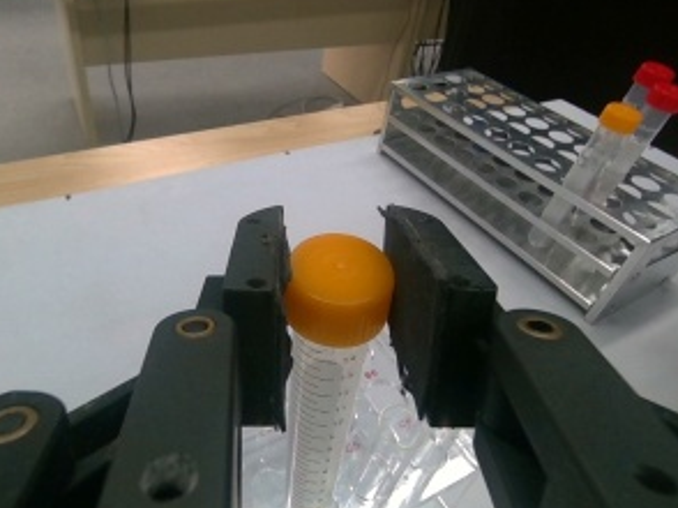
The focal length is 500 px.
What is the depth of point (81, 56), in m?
1.44
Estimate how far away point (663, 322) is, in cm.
34.5
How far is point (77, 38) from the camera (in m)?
1.40
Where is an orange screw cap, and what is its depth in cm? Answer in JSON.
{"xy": [340, 289], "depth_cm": 9.2}
